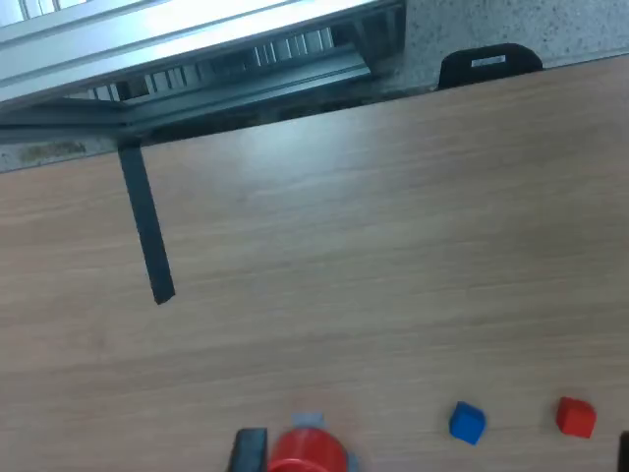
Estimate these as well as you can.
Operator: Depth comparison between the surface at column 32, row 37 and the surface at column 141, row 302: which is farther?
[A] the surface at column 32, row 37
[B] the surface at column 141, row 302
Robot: B
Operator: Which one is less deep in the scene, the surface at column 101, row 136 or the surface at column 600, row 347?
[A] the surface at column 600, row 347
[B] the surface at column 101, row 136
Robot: A
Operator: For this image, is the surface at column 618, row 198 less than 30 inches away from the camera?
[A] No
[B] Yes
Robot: B
